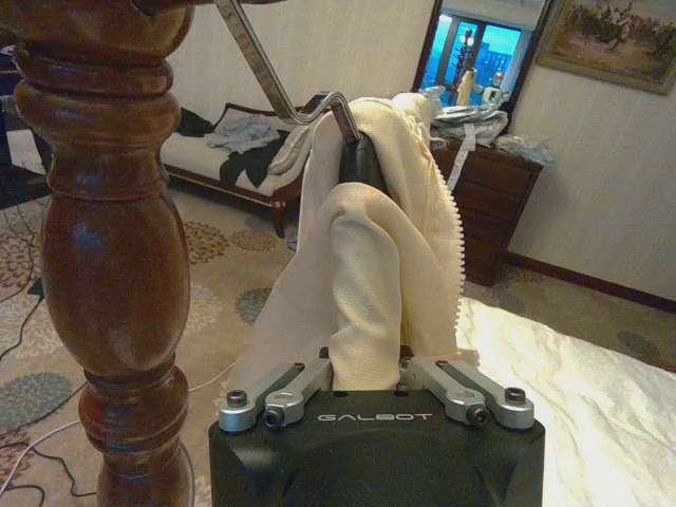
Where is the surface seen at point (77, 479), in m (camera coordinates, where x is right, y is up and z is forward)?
(-0.814, -0.684, 1.275)

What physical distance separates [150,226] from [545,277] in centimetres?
348.7

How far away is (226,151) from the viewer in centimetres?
300.7

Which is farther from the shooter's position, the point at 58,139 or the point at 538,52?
the point at 538,52

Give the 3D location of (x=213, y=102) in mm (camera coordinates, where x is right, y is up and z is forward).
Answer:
(-1066, 1310, 3487)

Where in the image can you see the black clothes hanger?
[359,161]

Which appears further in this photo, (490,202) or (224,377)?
(490,202)

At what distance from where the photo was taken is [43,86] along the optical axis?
0.18m

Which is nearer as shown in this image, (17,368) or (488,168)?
(17,368)

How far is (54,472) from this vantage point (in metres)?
1.28

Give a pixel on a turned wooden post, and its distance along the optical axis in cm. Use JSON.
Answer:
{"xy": [111, 233], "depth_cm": 22.0}

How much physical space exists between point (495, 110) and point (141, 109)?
2807mm

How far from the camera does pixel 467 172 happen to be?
2645 mm

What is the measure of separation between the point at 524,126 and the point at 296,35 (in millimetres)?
1786

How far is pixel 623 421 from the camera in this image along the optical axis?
1.09 metres

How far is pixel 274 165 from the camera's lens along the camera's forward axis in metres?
2.77

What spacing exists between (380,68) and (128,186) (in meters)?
3.13

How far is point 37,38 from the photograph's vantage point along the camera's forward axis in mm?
174

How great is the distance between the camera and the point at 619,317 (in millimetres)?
2929
